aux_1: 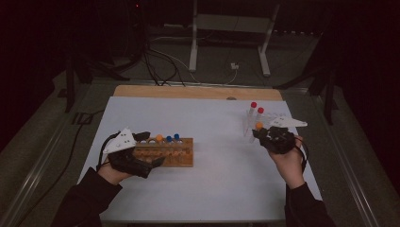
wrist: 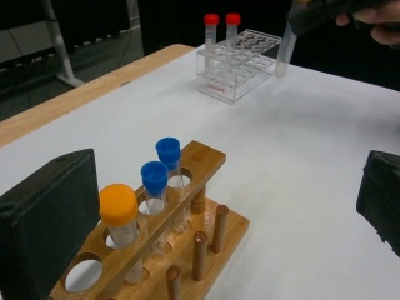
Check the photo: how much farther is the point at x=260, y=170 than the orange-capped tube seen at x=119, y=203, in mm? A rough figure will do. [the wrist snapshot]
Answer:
Approximately 199 millimeters
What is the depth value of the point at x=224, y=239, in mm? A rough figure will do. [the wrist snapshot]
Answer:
Approximately 229 millimeters
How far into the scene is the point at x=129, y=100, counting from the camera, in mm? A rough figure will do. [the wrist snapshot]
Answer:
Approximately 463 millimeters
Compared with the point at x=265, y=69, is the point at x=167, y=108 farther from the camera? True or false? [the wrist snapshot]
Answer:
False
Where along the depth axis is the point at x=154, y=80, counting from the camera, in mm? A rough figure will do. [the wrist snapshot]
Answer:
Approximately 522 millimeters
